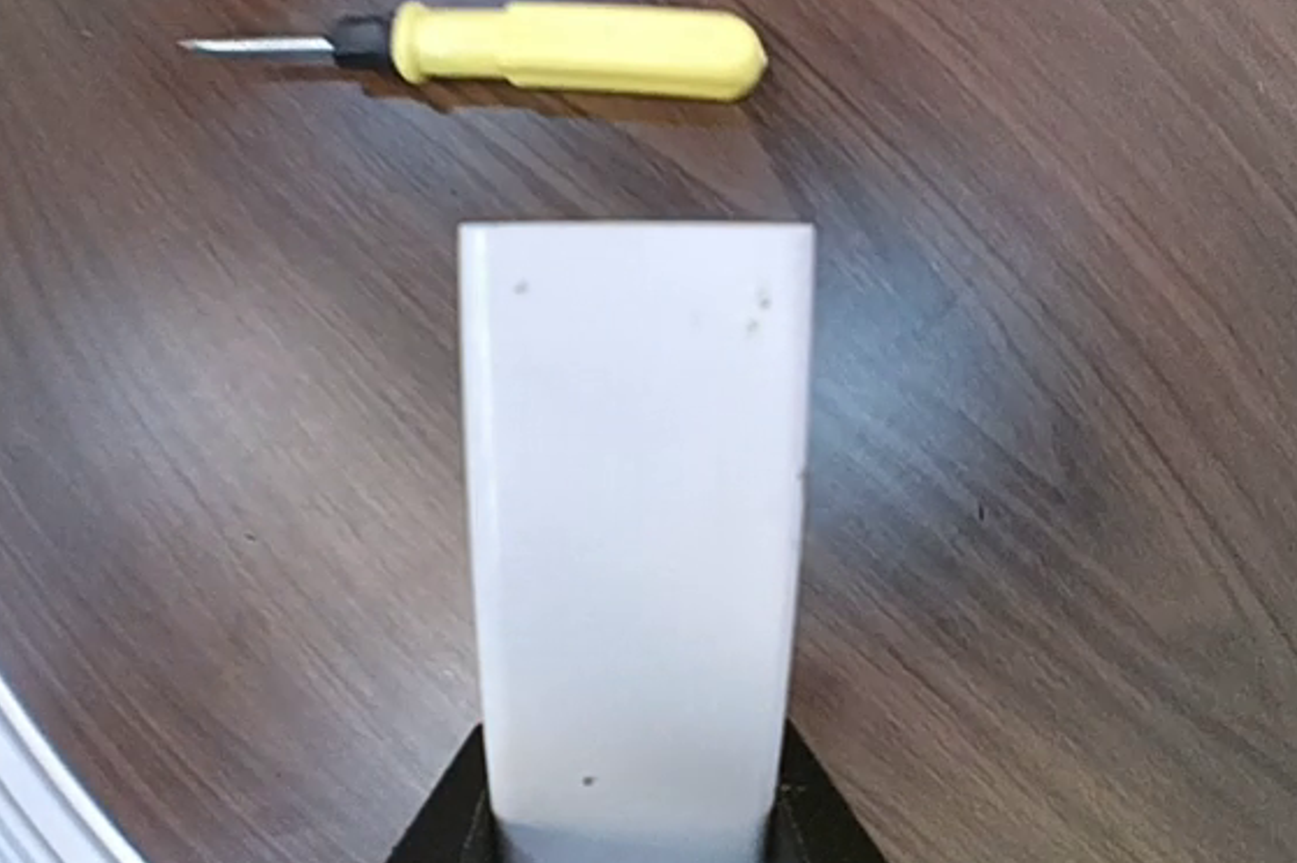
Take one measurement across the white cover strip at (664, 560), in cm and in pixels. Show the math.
Actual size ≈ 2.8 cm
Opposite edges: (472, 560), (796, 560)
Apparent size = 796 - 472 = 324 px
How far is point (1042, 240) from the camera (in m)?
0.16
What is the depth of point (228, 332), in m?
0.18
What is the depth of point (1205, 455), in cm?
15.2
